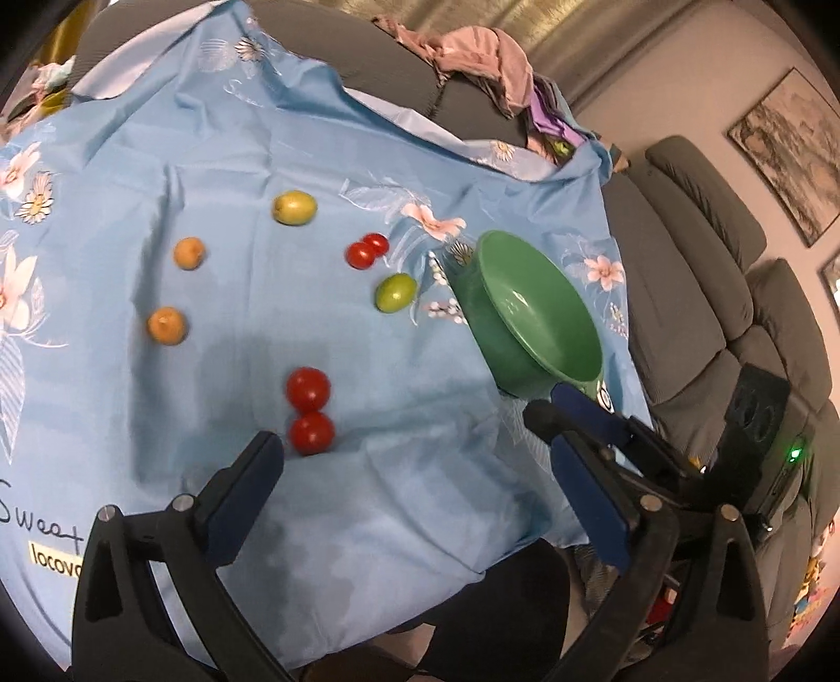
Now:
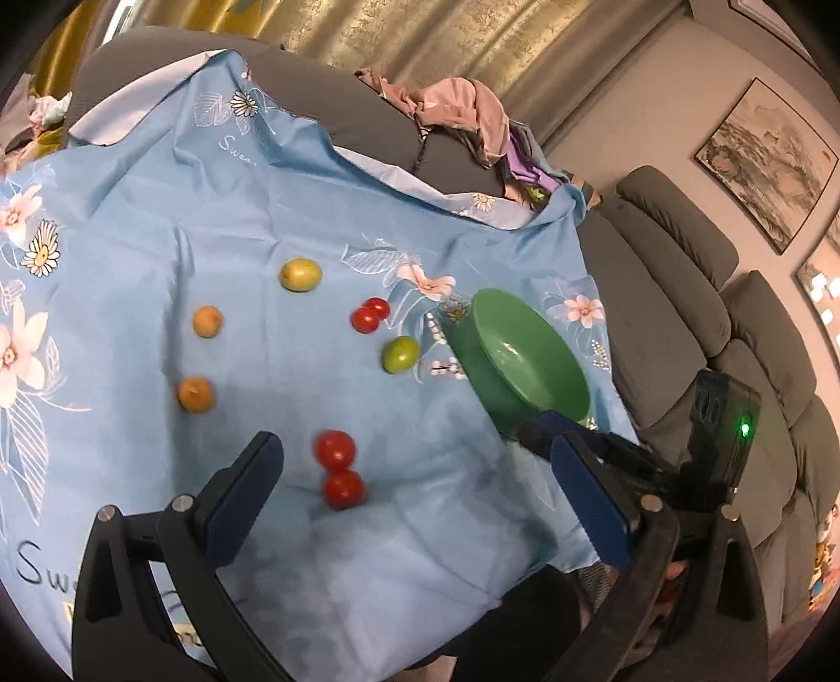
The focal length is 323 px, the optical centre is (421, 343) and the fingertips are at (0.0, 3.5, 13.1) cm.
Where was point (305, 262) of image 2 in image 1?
[300, 195]
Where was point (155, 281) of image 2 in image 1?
[138, 214]
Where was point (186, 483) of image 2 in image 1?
[145, 417]
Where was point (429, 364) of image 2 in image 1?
[426, 304]
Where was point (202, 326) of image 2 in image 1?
[183, 257]
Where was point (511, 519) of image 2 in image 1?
[502, 484]
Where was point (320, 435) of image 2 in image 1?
[294, 372]
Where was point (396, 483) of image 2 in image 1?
[372, 431]
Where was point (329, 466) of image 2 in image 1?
[299, 406]
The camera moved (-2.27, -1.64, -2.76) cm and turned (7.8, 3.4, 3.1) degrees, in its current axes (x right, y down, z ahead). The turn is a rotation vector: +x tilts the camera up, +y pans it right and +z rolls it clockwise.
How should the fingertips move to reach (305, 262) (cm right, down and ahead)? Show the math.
Same point in image 1: (300, 195)
Lens distortion: too large to triangulate
Estimated depth ≈ 31.2 cm
Right of the camera ≈ -12.0 cm
Down from the camera ≈ -8.4 cm
Offset = (right, down, depth) − fingertips = (-12.0, -8.4, 31.2) − (0.0, 3.5, 13.1) = (-12.0, -11.9, 18.1) cm
If I closed now, would that point be between the fingertips? no
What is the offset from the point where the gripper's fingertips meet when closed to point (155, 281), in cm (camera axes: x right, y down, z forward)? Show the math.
Same point in image 1: (138, 214)
Lens distortion: too large to triangulate
Estimated depth ≈ 19.0 cm
Right of the camera ≈ -21.4 cm
Down from the camera ≈ -5.0 cm
Offset = (right, down, depth) − fingertips = (-21.4, -5.0, 19.0) − (0.0, 3.5, 13.1) = (-21.4, -8.5, 5.9) cm
If I closed now, would that point be between the fingertips? no
